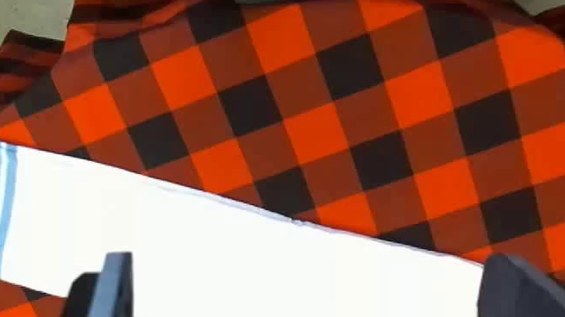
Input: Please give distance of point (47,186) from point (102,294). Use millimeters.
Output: ~425 millimeters
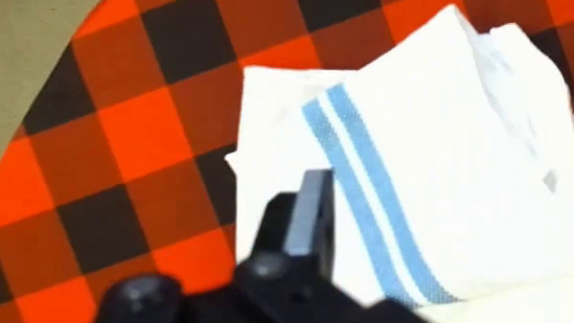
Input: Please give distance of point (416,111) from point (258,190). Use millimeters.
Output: ~99 millimeters
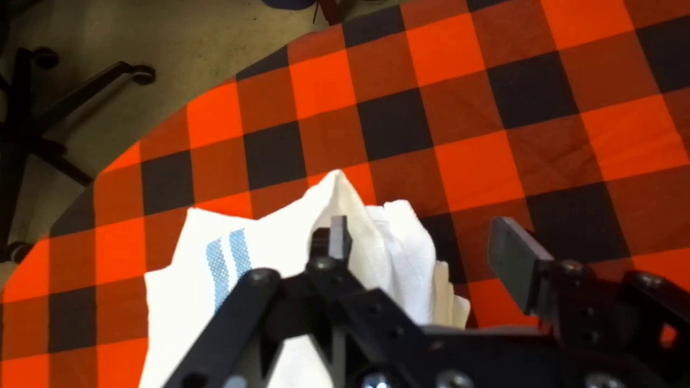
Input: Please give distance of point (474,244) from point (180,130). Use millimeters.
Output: ~215 millimeters
